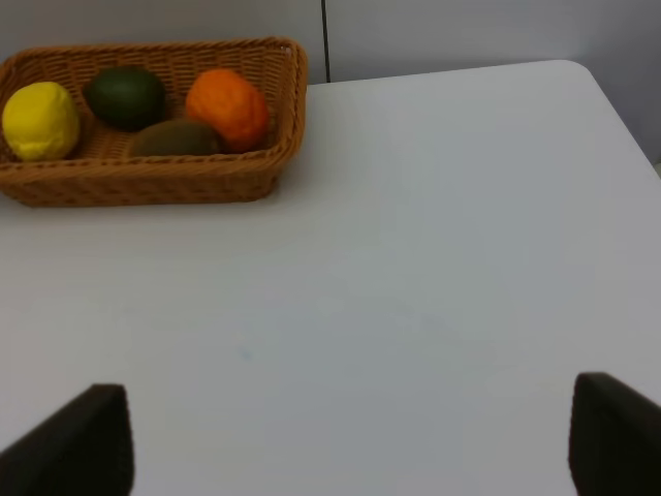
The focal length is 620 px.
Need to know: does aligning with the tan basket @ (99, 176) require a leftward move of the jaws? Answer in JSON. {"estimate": true}
